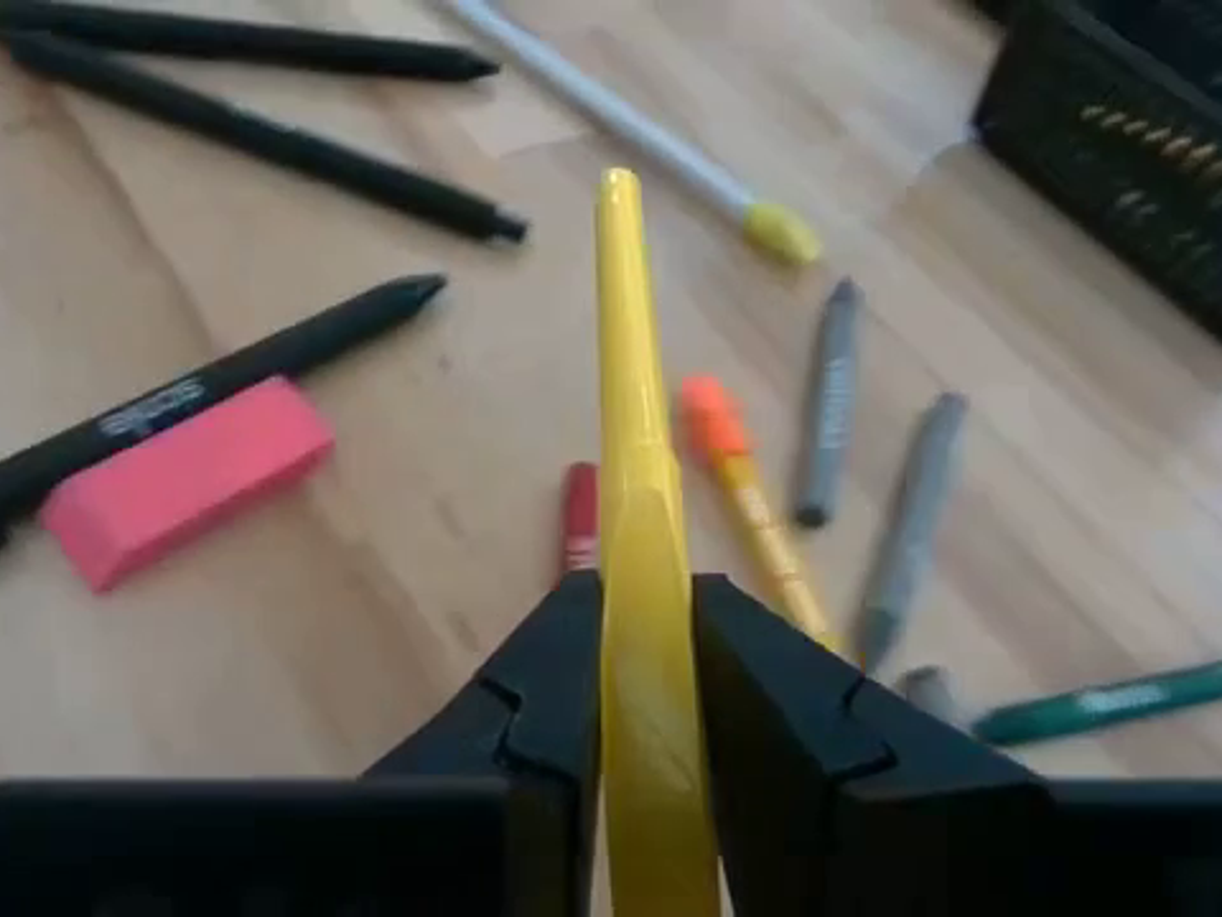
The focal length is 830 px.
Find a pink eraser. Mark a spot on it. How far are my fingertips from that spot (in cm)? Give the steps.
Where the fingertips would meet: at (656, 606), depth ≈ 10.9 cm
Pink eraser: at (131, 508), depth ≈ 14.5 cm
Ahead = object depth − fingertip depth = 14.5 − 10.9 = 3.6 cm
Right of the fingertips ≈ -8.9 cm
Down from the fingertips ≈ -1.1 cm
Distance = √(ahead² + right² + down²) = √(3.6² + (-8.9)² + (-1.1)²) = 9.7 cm
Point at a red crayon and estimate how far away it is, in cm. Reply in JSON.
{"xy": [576, 526], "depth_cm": 16.8}
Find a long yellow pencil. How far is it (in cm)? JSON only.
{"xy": [658, 811], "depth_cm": 8.0}
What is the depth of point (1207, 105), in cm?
24.6
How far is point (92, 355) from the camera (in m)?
0.169
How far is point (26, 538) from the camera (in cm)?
14.4
